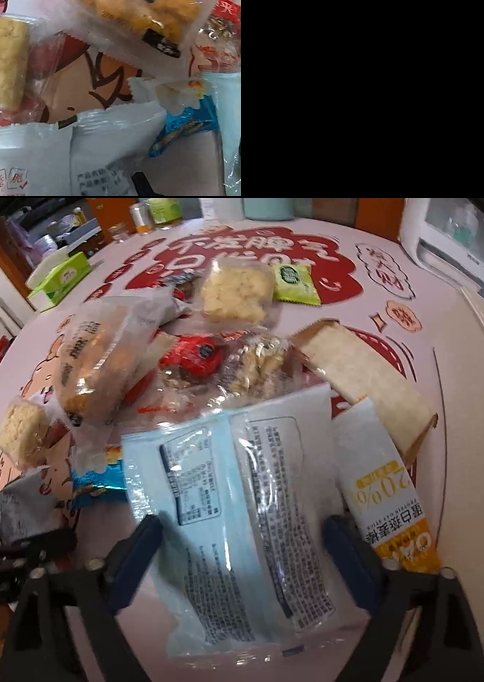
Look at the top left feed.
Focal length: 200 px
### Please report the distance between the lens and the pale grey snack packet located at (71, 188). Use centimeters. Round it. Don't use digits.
Six centimetres.

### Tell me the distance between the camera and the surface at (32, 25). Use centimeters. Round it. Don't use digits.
Thirteen centimetres.

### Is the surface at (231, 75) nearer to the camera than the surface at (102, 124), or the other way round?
The surface at (102, 124).

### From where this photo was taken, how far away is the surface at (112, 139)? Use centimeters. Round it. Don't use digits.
Eight centimetres.

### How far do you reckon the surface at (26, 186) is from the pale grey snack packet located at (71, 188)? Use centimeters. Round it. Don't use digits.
Two centimetres.

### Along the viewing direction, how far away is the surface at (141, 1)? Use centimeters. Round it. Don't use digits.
Ten centimetres.

